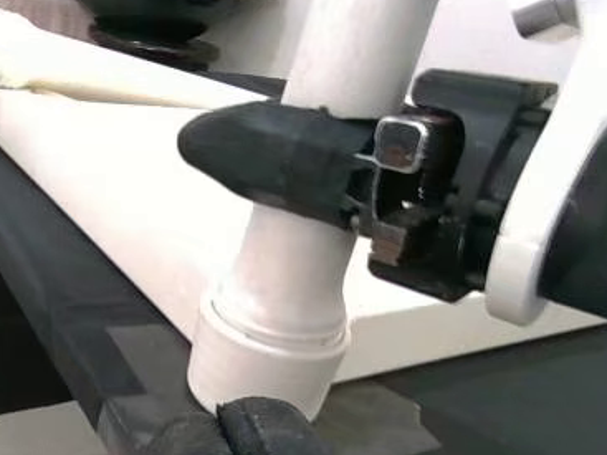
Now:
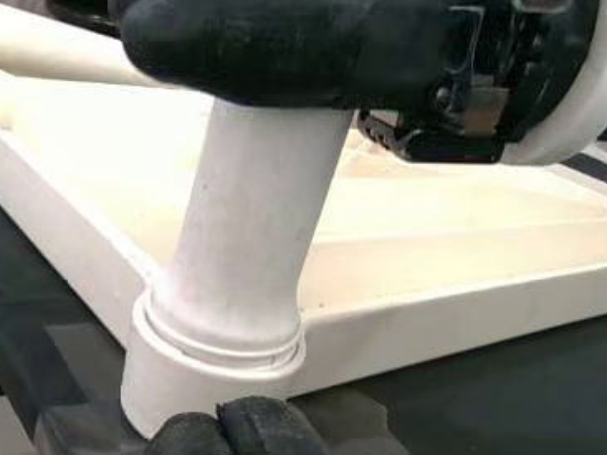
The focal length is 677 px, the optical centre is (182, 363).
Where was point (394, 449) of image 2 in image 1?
[426, 440]
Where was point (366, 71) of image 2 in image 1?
moved
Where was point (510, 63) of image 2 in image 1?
moved
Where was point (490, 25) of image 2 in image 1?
moved
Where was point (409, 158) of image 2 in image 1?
moved
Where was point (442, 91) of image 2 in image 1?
moved
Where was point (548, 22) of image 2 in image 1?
moved
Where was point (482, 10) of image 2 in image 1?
moved
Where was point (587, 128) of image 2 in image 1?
moved
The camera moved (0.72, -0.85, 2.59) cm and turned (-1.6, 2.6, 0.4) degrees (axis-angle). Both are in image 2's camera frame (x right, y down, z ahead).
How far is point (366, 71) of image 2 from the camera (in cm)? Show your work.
In image 1: it moved, so can't triangulate
Depth ≈ 13.2 cm
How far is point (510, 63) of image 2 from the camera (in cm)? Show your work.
In image 1: it moved, so can't triangulate
Depth ≈ 13.8 cm
